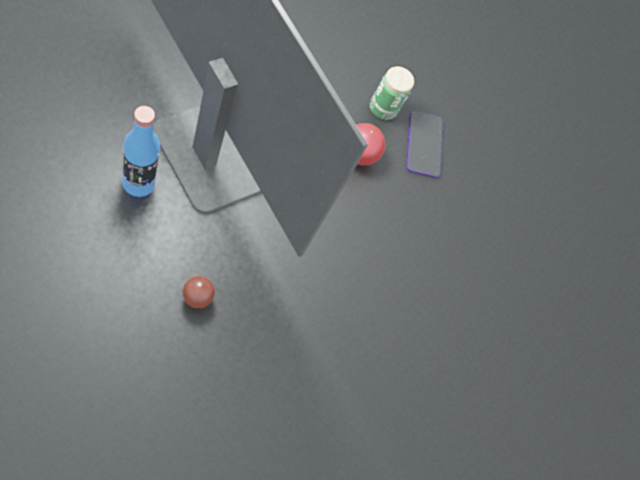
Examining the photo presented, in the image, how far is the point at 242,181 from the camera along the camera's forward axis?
1462mm

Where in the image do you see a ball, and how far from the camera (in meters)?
[198,292], 1.299 meters

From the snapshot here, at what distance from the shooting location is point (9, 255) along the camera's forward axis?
1.30m

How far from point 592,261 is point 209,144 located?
849 millimetres

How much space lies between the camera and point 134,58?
60.09 inches

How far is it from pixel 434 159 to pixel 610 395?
23.37 inches

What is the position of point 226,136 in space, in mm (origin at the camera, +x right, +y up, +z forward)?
(-186, 206, 1494)

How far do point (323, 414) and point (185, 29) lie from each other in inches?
28.49

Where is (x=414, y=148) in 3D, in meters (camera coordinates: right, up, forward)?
(0.201, 0.195, 1.602)

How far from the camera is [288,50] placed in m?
1.04

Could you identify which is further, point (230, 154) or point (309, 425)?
point (230, 154)

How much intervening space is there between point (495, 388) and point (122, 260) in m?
0.73

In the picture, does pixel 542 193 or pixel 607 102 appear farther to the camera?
pixel 607 102

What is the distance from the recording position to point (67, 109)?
1441 millimetres

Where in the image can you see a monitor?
(258,116)

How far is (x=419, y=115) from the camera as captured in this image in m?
1.64

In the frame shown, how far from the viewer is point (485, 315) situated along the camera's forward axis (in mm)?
1488

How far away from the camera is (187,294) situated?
4.275ft

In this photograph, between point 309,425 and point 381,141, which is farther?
point 381,141
